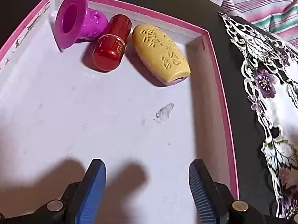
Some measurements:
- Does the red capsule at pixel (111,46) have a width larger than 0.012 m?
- yes
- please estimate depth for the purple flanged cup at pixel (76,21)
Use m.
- I'd say 0.168 m.
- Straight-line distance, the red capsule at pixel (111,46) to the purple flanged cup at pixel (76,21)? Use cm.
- Just about 3.8 cm.
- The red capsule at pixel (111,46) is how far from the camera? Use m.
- It's 0.175 m away.
